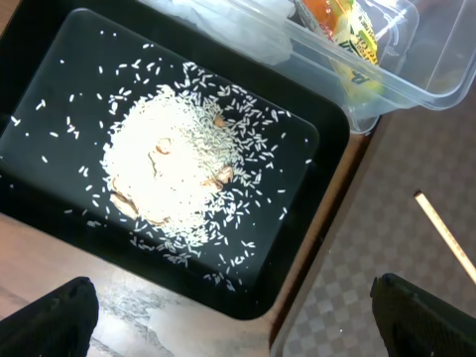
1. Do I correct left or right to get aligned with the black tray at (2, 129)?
The black tray at (2, 129)? left.
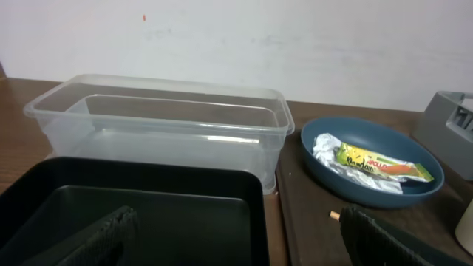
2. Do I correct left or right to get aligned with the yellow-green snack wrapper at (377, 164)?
The yellow-green snack wrapper at (377, 164)? right.
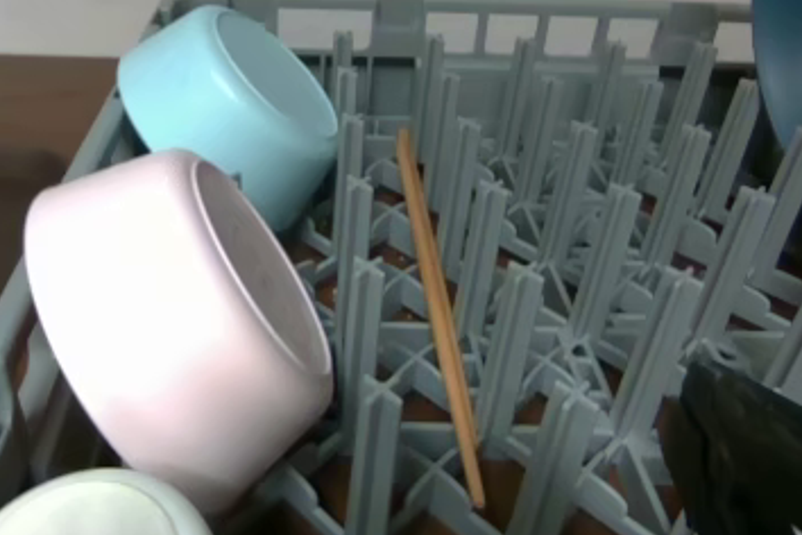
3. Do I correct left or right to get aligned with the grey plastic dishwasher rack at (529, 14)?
The grey plastic dishwasher rack at (529, 14)? right.
